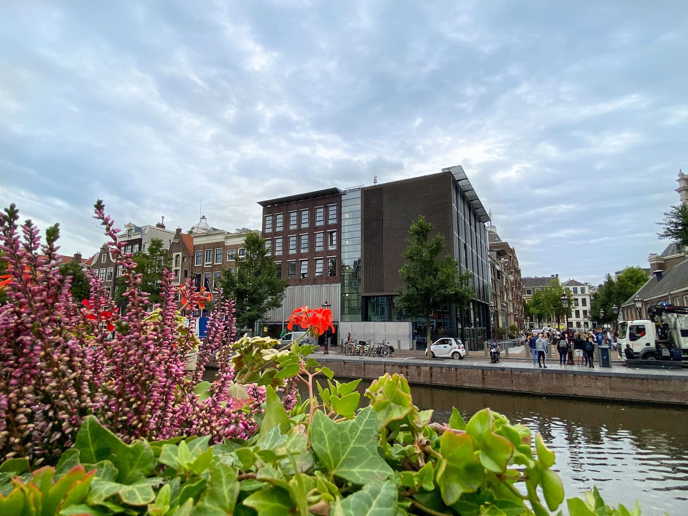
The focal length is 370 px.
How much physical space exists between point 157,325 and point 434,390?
17286 mm

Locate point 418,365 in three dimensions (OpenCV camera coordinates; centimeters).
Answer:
(370, 538, 1833)

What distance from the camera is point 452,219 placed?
30.8 m

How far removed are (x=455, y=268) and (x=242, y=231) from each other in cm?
2206

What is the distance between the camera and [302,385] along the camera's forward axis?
558 centimetres

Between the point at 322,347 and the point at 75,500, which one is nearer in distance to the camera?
the point at 75,500

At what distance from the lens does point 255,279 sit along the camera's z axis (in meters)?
27.9

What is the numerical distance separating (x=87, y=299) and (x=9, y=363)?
0.66m

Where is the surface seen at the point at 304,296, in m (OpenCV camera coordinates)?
(-3.71, 3.62, 34.59)

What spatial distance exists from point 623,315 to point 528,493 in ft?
193

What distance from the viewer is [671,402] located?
1309cm

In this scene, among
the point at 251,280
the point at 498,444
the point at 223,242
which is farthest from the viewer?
the point at 223,242

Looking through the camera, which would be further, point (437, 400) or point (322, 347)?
point (322, 347)

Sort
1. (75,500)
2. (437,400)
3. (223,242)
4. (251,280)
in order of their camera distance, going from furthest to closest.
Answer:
1. (223,242)
2. (251,280)
3. (437,400)
4. (75,500)

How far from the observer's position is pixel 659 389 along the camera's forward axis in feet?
43.7

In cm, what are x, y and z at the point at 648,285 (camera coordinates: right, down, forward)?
(3396, 304, 4094)

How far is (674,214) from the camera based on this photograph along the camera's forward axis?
722 inches

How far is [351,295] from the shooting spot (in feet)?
109

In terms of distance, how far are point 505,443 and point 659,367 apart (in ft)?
69.2

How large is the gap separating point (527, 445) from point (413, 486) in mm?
254

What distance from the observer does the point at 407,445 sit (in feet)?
3.26

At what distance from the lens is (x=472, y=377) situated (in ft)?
55.1

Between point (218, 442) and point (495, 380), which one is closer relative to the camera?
point (218, 442)
